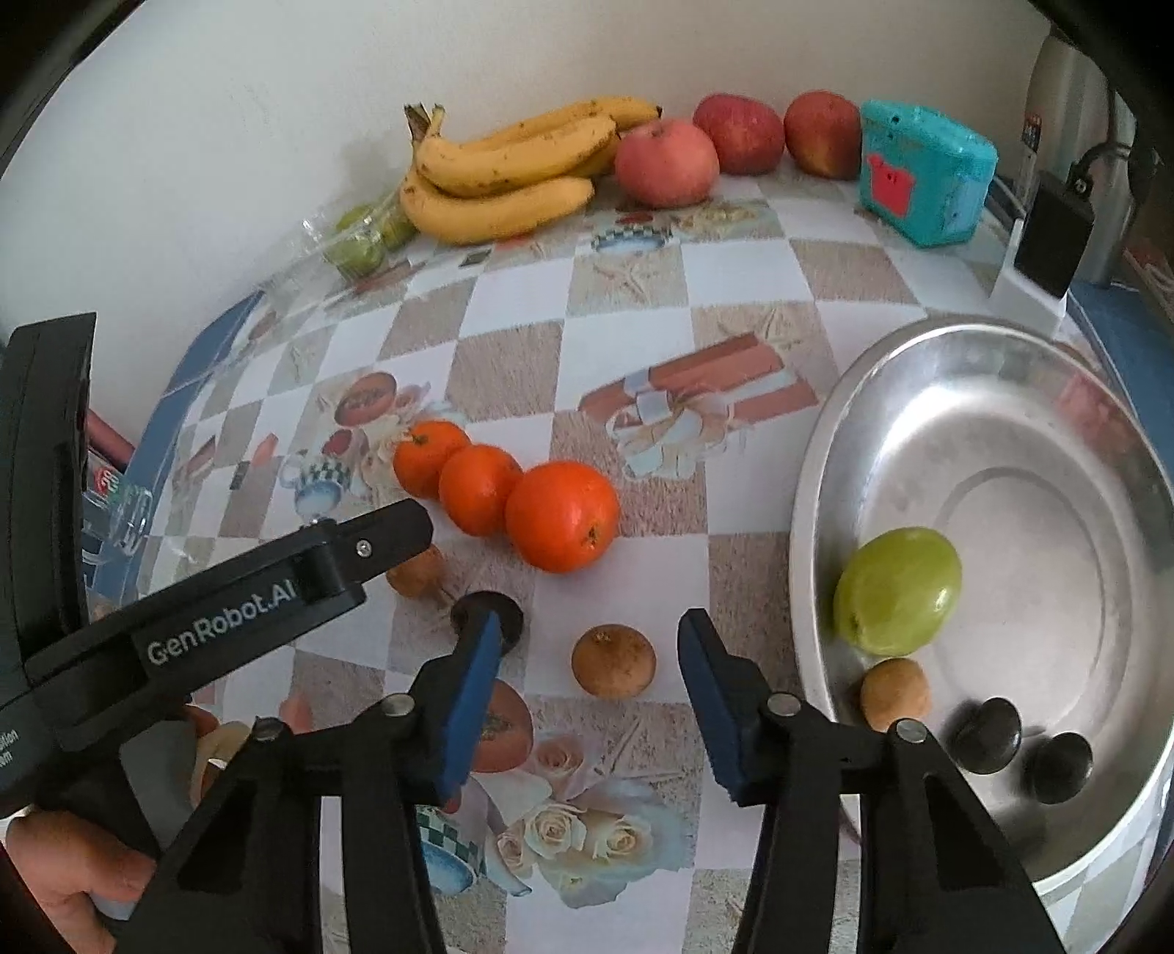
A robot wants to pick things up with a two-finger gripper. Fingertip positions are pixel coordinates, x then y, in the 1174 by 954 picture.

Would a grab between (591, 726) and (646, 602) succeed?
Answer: Yes

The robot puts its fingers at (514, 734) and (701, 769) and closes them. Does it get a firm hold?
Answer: No

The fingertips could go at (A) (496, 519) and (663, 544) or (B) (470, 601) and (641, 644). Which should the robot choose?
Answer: A

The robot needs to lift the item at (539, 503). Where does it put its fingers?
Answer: [[509, 581], [638, 479]]

